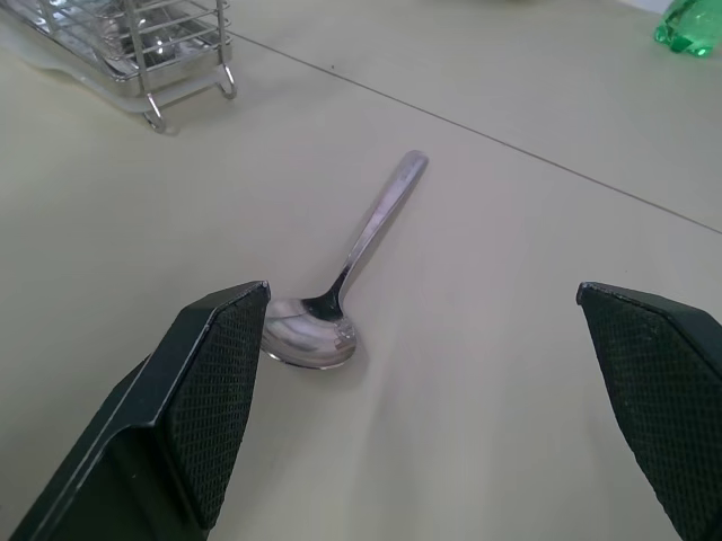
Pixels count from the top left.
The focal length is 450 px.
camera range to the surface at (323, 321) = 18.4 cm
camera range to the surface at (683, 365) = 6.9 cm
camera range to the surface at (451, 386) = 17.9 cm
